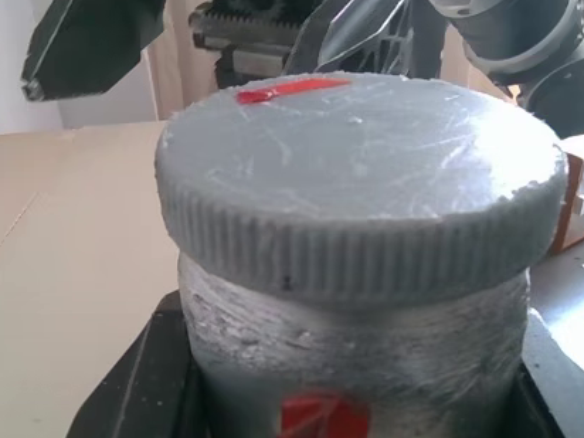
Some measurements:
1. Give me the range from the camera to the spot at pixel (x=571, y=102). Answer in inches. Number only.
12.6
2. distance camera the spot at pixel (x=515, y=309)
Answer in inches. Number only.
2.5
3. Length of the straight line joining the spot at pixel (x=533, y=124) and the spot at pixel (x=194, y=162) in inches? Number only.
1.6
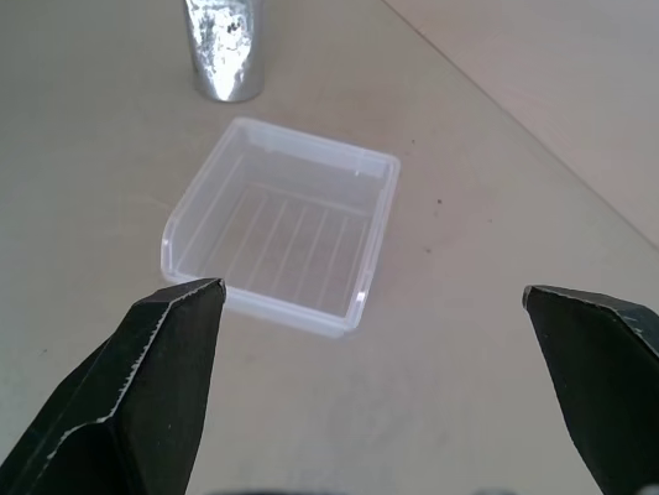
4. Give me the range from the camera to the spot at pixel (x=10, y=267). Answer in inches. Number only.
10.3
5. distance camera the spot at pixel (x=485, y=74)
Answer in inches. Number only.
17.3
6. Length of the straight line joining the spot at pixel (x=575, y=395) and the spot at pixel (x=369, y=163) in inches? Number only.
8.6
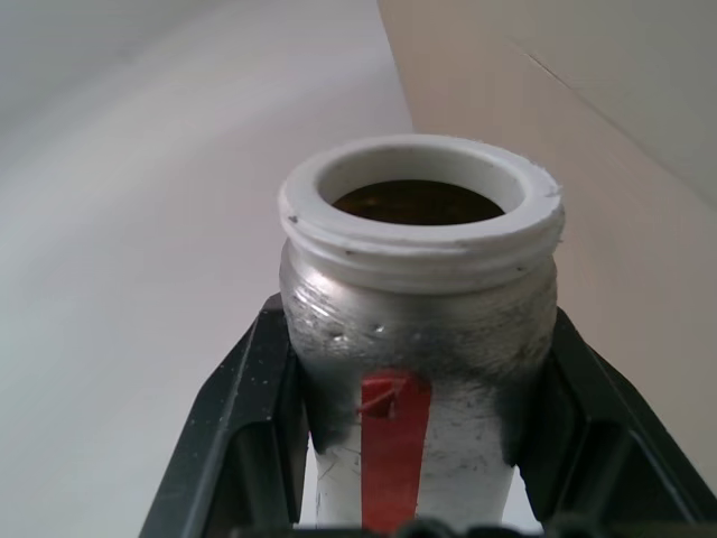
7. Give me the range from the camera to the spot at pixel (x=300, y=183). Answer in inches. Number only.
2.5
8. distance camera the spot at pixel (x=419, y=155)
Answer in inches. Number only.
2.7
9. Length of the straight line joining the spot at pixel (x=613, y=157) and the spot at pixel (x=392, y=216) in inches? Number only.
10.6
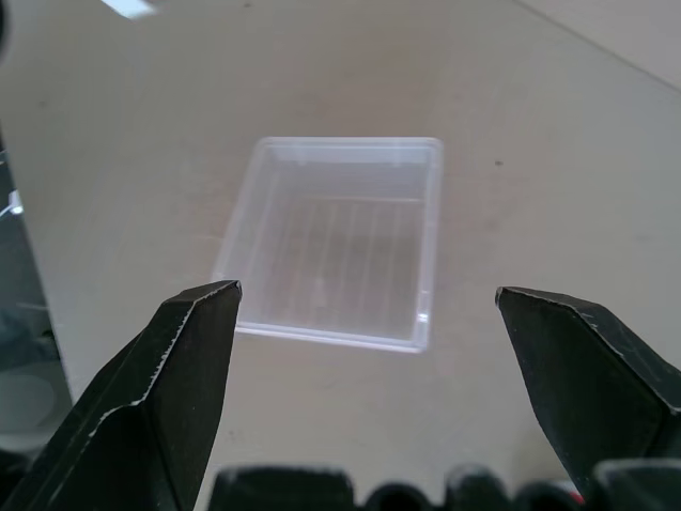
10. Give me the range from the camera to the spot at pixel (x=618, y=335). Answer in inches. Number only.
2.7
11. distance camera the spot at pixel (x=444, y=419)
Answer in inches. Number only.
7.6
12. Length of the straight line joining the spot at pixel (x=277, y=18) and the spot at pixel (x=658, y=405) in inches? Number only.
15.0
